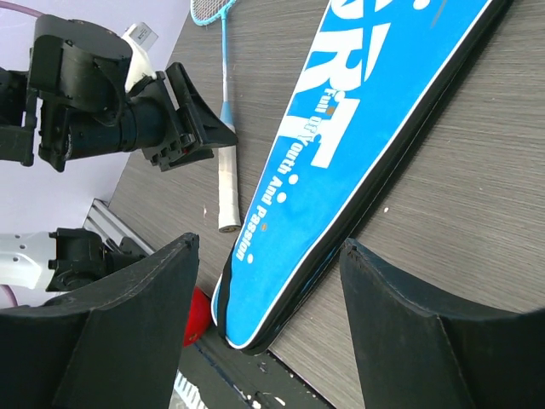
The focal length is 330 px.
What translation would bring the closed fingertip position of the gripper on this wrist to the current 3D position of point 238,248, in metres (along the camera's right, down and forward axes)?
(-0.040, 0.035, 0.251)

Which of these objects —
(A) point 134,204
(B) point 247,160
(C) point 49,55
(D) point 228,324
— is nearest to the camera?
(C) point 49,55

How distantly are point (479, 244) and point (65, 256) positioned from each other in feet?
1.568

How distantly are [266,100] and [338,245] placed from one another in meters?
0.250

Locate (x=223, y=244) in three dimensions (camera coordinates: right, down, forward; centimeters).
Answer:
(-6.9, 5.6, 45.9)

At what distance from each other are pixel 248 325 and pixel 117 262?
0.876 feet

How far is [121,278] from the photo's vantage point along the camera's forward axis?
0.307 ft

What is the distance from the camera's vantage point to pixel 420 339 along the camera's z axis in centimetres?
6.9

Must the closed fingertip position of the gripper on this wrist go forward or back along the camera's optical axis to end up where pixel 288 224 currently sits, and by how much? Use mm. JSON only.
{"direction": "forward", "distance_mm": 203}

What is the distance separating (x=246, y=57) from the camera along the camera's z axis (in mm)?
534

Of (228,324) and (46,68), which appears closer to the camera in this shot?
(46,68)

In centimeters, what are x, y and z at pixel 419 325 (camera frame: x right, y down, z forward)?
(3.0, 2.5, 6.9)

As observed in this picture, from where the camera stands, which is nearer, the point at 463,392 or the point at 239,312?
the point at 463,392

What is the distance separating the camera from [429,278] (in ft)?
0.937

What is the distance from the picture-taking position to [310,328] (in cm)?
34.4

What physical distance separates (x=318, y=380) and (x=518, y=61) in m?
0.340

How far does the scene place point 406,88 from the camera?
0.319 m

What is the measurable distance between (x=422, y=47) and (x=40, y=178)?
29.11 inches

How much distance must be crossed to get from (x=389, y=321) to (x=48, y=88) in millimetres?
310

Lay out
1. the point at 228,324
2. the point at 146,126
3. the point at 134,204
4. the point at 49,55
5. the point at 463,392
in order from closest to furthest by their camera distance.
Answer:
the point at 463,392 < the point at 49,55 < the point at 146,126 < the point at 228,324 < the point at 134,204

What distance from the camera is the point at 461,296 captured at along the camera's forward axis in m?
0.266

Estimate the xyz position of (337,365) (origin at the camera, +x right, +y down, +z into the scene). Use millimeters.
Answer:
(61, 154, 316)

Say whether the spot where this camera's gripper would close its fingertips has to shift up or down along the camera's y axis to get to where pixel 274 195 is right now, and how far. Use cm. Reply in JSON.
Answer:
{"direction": "up", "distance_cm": 2.8}

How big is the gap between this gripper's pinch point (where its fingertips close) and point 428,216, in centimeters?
20.6

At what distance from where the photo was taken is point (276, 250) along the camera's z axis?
35.3 centimetres

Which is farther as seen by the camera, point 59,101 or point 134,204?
point 134,204

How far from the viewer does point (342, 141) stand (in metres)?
0.344
